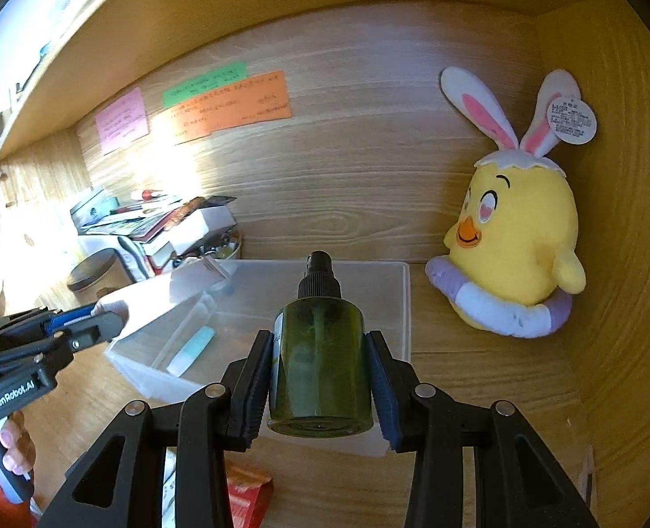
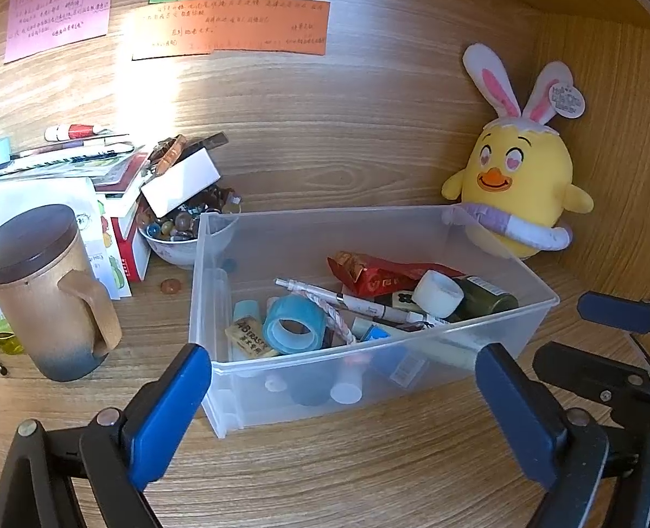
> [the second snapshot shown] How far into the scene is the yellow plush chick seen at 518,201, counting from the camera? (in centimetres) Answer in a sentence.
The camera is 31.9 centimetres from the yellow plush chick seen at 518,201.
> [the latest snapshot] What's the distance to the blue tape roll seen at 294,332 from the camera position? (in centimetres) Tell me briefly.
Maybe 21.0 centimetres.
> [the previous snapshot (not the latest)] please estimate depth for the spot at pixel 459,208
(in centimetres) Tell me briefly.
31.7 centimetres or so.
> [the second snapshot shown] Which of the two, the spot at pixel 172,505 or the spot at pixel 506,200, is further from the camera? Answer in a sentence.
That's the spot at pixel 506,200.
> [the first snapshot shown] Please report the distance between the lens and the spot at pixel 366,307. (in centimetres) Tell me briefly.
Depth: 28.3 centimetres.
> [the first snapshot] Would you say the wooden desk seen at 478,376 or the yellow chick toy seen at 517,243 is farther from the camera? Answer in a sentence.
The wooden desk is the more distant one.
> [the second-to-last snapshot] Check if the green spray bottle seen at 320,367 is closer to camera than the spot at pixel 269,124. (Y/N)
Y
